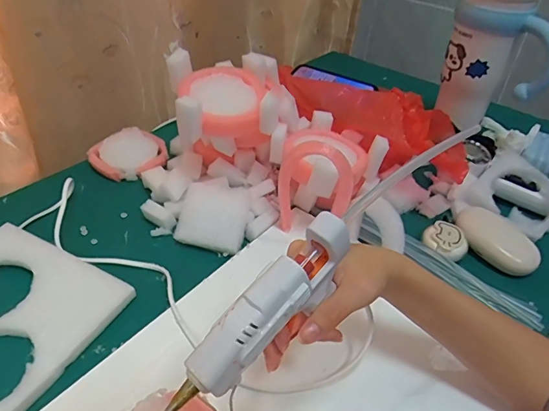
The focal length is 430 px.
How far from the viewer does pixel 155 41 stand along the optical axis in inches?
28.76

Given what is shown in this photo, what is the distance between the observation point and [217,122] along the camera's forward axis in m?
0.476

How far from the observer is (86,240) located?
0.499 m

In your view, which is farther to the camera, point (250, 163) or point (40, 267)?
point (250, 163)

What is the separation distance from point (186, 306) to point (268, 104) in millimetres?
234

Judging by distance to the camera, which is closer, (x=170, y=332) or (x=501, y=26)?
(x=170, y=332)

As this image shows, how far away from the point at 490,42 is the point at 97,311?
1.944ft

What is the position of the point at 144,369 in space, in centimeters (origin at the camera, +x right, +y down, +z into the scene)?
(-11.6, 14.6, 38.3)

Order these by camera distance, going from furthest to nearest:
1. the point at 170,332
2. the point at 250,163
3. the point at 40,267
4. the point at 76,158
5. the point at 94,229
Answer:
1. the point at 76,158
2. the point at 250,163
3. the point at 94,229
4. the point at 40,267
5. the point at 170,332

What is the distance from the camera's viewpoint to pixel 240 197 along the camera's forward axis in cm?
50.2

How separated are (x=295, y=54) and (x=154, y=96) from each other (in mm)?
337

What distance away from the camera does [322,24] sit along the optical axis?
3.292ft

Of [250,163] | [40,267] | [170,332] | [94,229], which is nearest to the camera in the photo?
[170,332]

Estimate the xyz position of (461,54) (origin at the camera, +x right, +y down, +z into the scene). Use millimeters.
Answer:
(268, -216, 615)

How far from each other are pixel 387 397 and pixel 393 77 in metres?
0.698

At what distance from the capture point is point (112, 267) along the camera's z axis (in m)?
0.463

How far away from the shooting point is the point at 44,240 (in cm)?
46.6

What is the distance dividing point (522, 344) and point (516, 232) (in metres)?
0.207

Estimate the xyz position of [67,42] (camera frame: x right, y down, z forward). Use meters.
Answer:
(-0.318, -0.249, 0.660)

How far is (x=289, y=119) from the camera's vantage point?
0.521 metres

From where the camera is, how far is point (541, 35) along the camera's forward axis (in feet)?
1.822

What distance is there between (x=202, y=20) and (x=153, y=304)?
564 mm

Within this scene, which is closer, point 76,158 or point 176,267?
point 176,267
